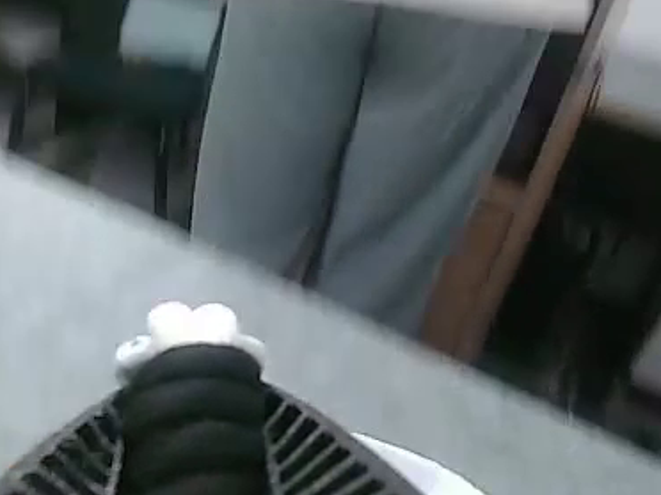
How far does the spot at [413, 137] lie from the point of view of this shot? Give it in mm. 907 mm
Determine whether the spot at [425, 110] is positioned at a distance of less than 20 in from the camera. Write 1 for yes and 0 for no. 0
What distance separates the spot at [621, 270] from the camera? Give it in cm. 167.3 cm
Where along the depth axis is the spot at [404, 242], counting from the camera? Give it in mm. 991 mm
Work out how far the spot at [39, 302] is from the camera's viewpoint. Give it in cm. 53.2 cm
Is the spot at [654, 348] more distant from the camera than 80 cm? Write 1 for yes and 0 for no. 1
